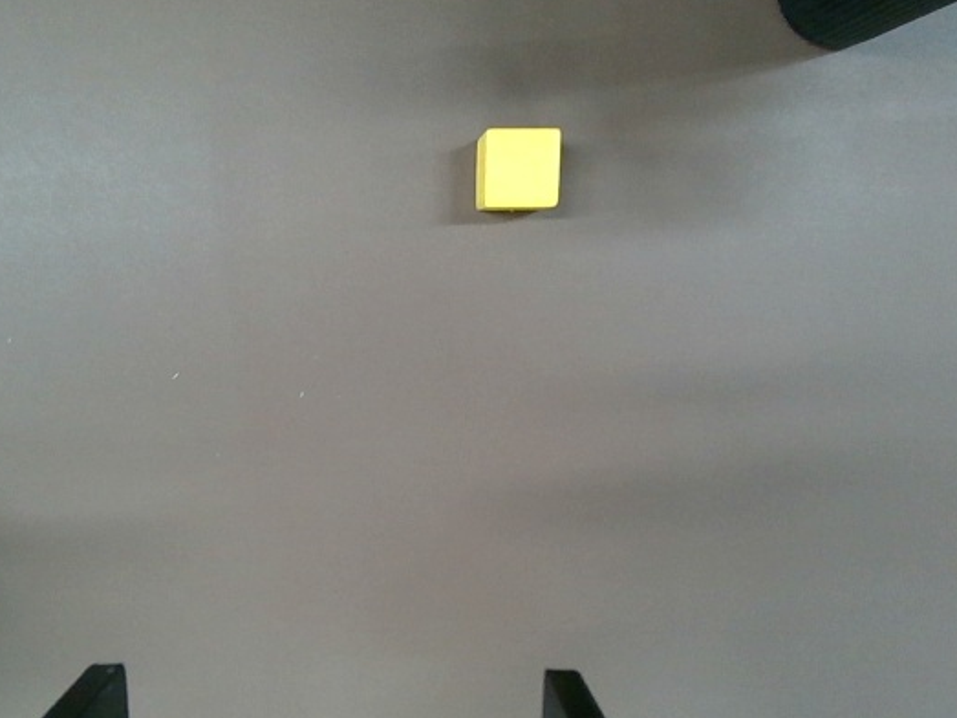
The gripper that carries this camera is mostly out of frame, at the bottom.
fingertip-to-yellow block displacement	right 102 millimeters, up 196 millimeters, forward 330 millimeters
